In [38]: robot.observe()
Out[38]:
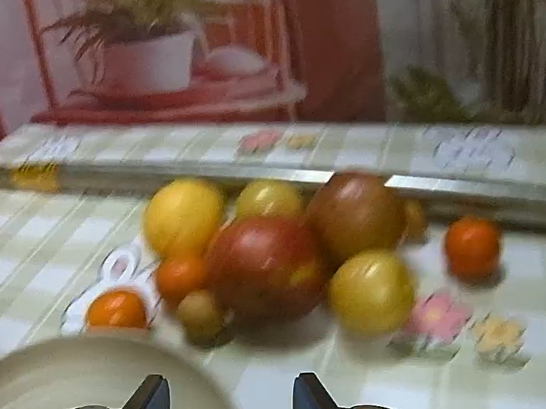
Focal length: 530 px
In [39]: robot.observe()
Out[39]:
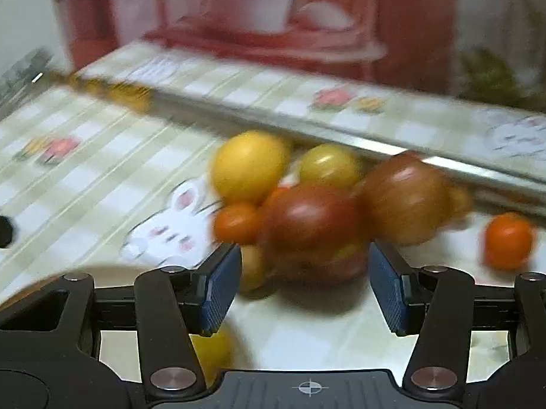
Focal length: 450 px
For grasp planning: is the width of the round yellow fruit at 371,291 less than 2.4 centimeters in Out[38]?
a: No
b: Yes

a

